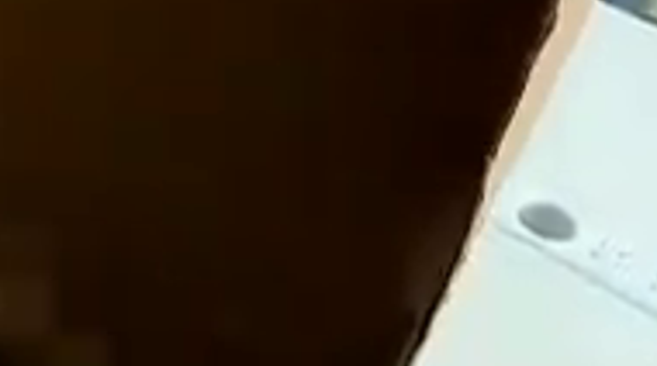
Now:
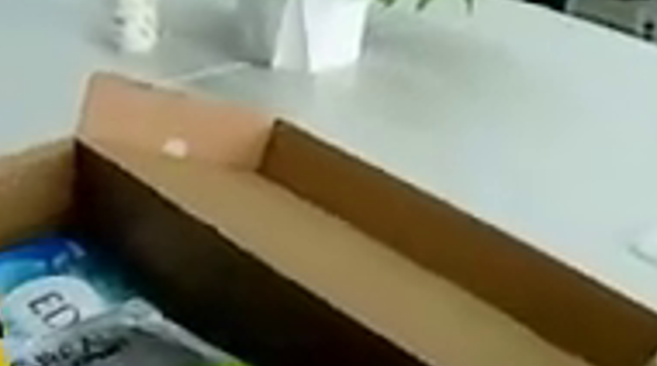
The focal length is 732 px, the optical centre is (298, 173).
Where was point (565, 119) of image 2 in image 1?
hidden
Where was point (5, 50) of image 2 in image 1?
out of view
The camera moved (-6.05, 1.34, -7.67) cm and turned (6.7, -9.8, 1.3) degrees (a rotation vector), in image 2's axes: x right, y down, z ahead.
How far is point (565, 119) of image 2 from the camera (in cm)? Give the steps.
Same point in image 1: hidden, so can't triangulate
Depth: about 70.3 cm
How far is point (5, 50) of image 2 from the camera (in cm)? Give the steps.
Same point in image 1: out of view, so can't triangulate
Depth: about 80.2 cm
